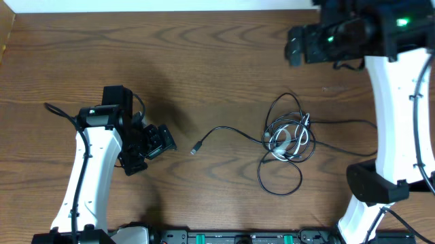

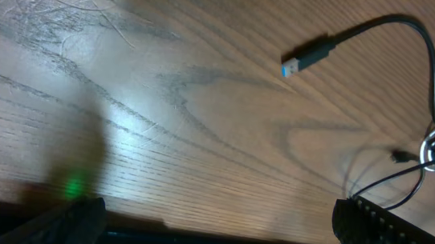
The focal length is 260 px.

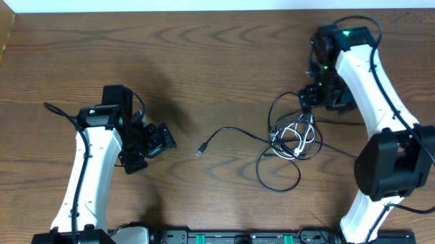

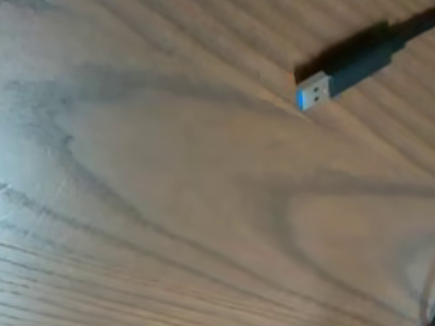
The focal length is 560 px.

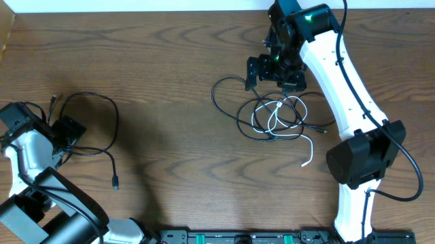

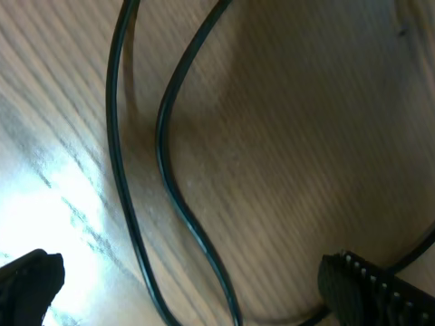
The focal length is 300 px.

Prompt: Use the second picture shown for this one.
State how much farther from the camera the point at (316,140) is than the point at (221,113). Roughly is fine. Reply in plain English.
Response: Estimated 47 millimetres.

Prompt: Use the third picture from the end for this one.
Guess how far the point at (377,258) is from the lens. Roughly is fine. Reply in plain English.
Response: Maybe 301 millimetres.

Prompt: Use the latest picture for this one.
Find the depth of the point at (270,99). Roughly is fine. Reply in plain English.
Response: That's 154 millimetres.

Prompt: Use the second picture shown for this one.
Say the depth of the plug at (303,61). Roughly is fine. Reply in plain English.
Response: It's roughly 201 millimetres from the lens.

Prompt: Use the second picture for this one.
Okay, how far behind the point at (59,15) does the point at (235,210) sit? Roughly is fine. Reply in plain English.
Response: Roughly 148 millimetres.

